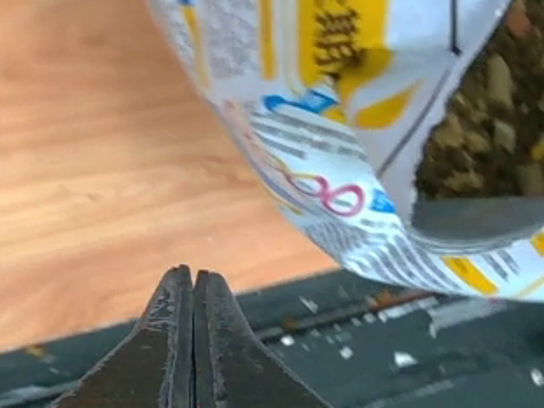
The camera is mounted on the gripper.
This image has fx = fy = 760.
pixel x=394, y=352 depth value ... 53 centimetres
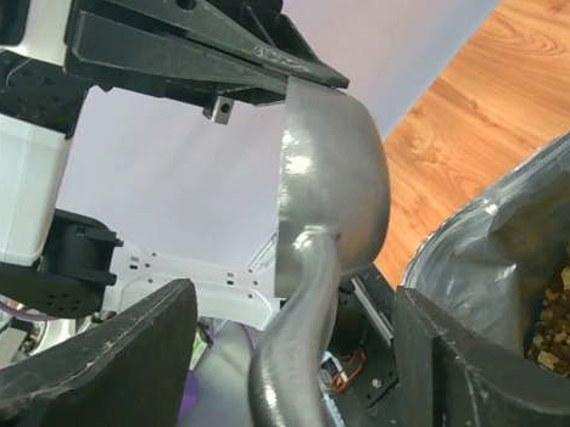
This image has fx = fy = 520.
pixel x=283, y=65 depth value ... 24 centimetres
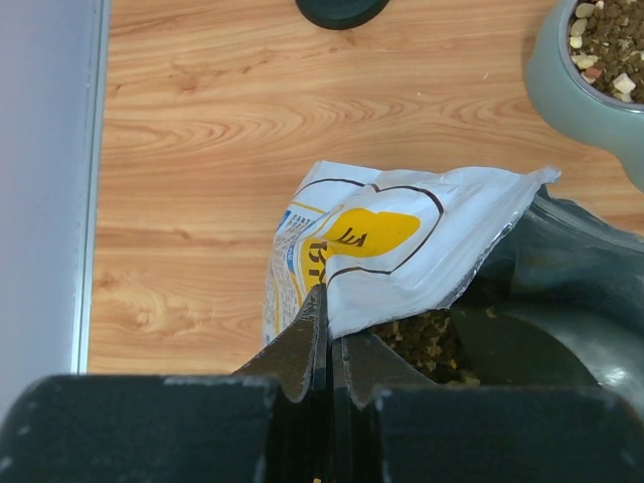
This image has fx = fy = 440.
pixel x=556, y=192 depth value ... 39 centimetres
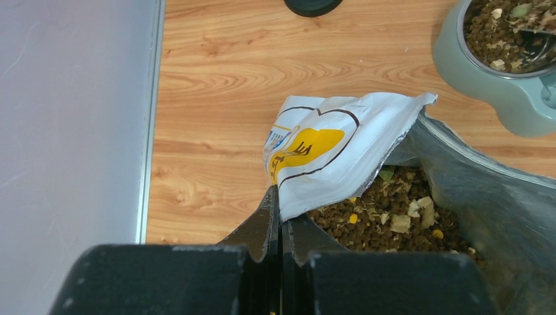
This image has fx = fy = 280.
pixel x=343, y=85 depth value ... 43 centimetres
